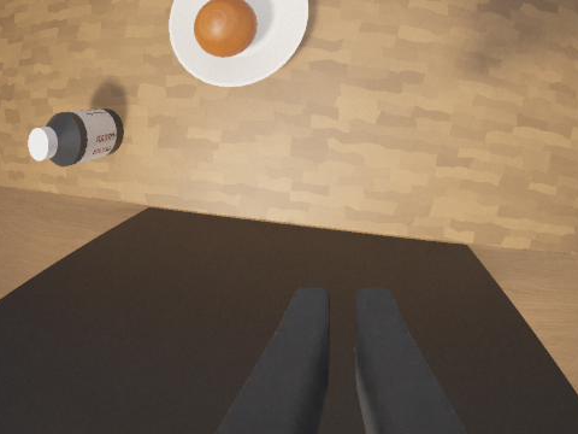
Relative to my fingers, the bottle is on my left.
Relative to my fingers, the plate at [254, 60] is on my left.
Relative to my fingers, the ball is on my left.
Relative to my fingers, the spot at [573, 72] is on my right.
Relative to my fingers, the spot at [316, 159] is on my left.
Before approaching the spot at [342, 59], the arm must first move 0.1 cm left and 10.2 cm up.
In the wrist camera image, the vertical offset of the bottle from the gripper's pointing line is 4.6 cm up.
In the camera picture, the vertical way to aim at the plate is up.
